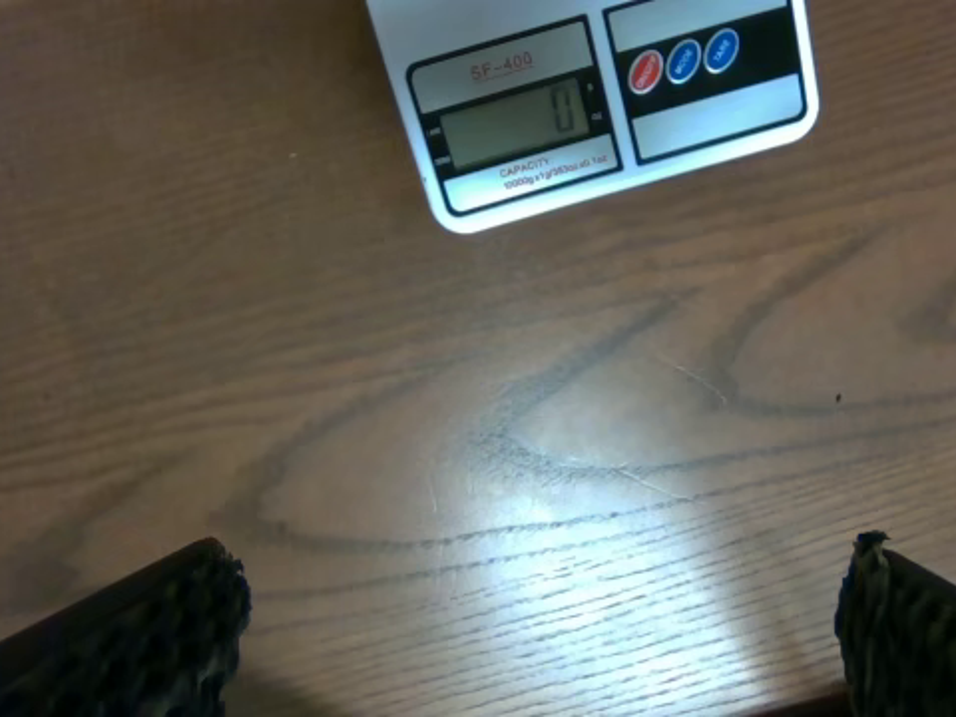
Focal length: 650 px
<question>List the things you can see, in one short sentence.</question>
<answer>I can see a digital scale, a wooden surface and two dark, textured gripper fingers.</answer>
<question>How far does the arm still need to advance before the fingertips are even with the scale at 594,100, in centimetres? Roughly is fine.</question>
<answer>18 cm.</answer>
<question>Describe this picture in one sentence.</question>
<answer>A white digital scale sits at the top of a brown wood-grained surface that reflects a bright light, with two dark gripper fingers at the lower corners.</answer>
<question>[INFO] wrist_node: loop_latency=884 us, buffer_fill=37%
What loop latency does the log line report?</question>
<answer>The log line reports a loop latency of 884 us.</answer>
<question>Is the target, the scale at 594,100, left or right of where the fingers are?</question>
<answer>Right.</answer>
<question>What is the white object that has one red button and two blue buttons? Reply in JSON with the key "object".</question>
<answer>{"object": "digital kitchen scale"}</answer>
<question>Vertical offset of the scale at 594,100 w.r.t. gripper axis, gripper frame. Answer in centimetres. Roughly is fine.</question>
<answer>Up by 5 cm.</answer>
